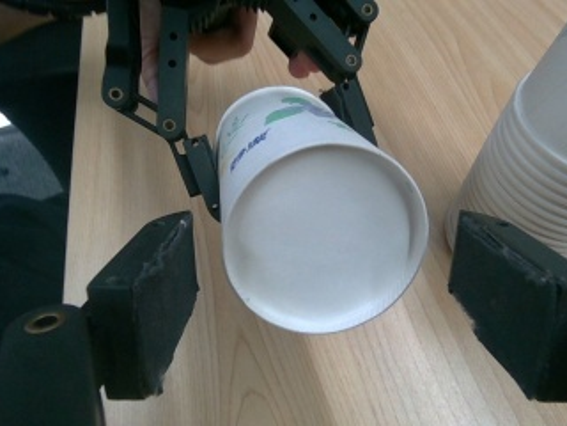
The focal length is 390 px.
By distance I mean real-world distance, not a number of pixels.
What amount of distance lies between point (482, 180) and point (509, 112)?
1.38 inches

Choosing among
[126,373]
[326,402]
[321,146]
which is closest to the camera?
[126,373]

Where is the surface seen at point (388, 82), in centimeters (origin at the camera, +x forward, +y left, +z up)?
(31.2, -8.6, 10.6)

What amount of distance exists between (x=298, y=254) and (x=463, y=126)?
232mm

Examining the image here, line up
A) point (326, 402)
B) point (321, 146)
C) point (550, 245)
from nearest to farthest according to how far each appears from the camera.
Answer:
point (321, 146) → point (550, 245) → point (326, 402)

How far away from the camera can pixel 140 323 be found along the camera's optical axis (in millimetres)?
68

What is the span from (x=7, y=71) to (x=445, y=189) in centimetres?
42.4

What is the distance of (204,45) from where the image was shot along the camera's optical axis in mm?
193

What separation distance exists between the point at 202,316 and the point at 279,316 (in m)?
0.126

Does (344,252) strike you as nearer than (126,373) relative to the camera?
No

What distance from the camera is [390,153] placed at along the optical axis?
272 mm

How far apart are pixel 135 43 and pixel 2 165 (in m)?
1.327

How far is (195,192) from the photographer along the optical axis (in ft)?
0.512

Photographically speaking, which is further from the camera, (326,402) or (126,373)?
(326,402)

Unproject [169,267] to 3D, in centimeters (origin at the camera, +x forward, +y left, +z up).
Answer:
(8.0, 2.3, -1.1)

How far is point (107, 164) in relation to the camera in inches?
11.28

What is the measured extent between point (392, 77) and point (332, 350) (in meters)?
0.225

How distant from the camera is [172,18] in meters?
0.145

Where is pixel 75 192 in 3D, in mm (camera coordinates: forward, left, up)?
(274, 147, 14)

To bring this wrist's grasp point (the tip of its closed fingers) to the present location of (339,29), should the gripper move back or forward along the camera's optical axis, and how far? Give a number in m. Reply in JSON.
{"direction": "forward", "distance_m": 0.044}

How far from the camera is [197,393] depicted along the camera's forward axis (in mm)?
197

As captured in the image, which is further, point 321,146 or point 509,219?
point 509,219

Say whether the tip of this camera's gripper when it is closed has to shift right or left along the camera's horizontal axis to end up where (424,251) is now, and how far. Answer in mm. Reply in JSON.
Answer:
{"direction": "right", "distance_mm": 27}

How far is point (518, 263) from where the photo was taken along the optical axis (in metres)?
0.074

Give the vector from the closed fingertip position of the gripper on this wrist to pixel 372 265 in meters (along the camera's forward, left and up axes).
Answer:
(-0.006, -0.014, -0.008)

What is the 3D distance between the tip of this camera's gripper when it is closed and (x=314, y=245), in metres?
0.010

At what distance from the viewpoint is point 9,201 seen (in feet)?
1.131
